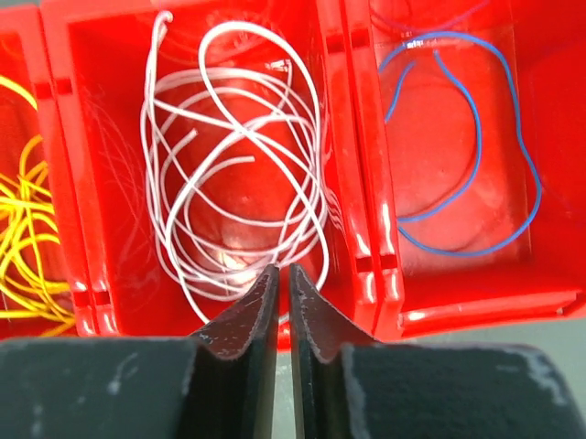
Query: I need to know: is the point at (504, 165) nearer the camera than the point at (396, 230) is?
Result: no
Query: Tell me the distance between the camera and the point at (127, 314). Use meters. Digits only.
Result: 0.16
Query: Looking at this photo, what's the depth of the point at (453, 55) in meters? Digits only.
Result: 0.21
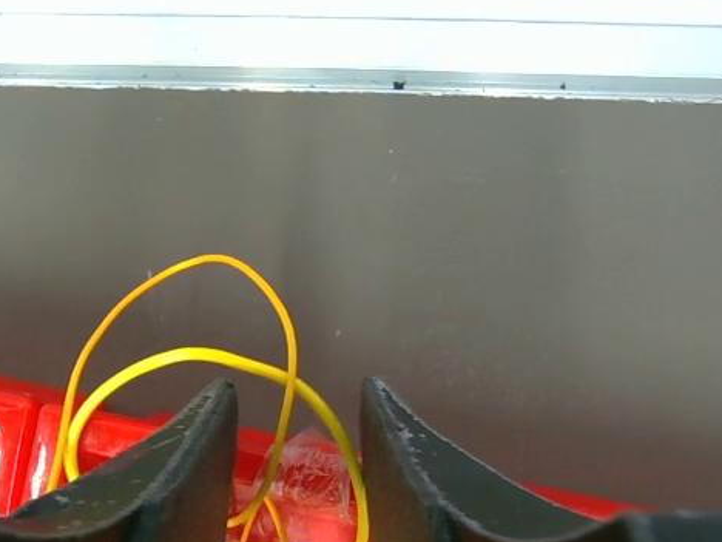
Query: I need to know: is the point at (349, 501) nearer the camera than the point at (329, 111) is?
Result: yes
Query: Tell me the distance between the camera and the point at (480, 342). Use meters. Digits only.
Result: 0.22
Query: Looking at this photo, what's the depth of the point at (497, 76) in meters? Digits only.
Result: 0.24
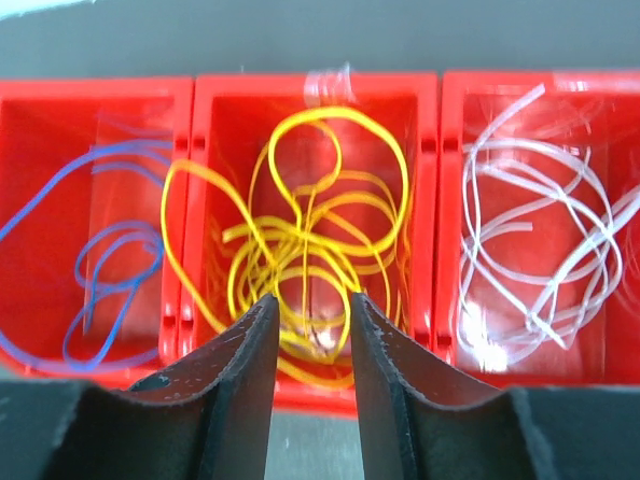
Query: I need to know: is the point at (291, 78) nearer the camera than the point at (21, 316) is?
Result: yes
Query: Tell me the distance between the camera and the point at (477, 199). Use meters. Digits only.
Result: 0.25
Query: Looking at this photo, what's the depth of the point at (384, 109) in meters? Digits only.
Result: 0.21
